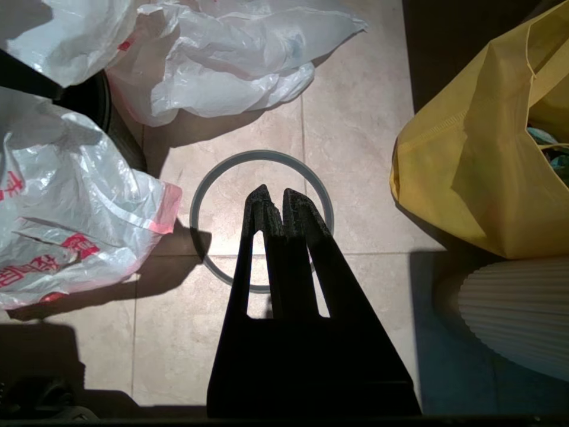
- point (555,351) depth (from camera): 40.0 centimetres
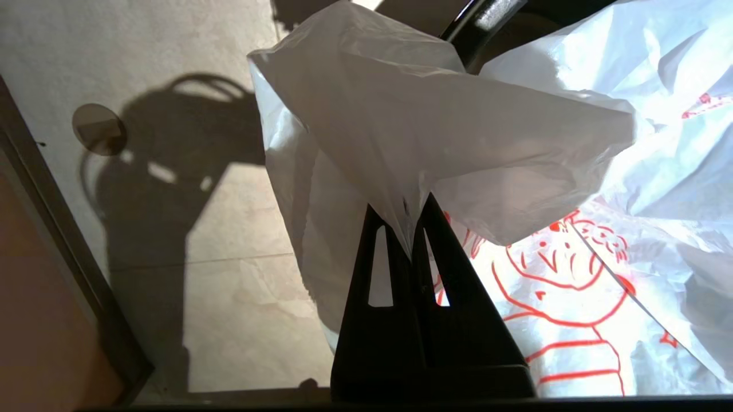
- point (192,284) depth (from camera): 50.9 centimetres
